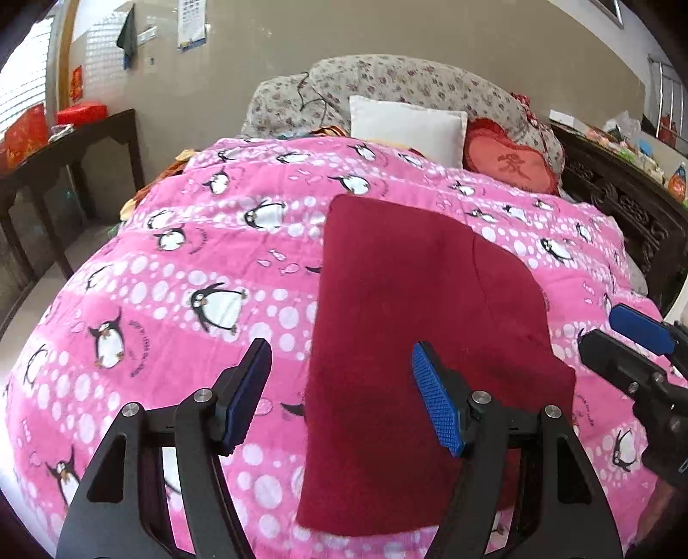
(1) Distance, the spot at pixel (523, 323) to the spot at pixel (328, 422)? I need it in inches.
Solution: My estimate is 5 inches.
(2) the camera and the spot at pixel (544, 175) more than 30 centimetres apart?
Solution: yes
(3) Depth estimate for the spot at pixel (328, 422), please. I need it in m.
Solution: Its depth is about 0.12 metres.
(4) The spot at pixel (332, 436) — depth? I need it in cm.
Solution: It's 11 centimetres away.
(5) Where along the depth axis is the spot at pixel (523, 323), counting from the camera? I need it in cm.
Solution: 15 centimetres, roughly.
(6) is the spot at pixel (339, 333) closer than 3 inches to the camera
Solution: no
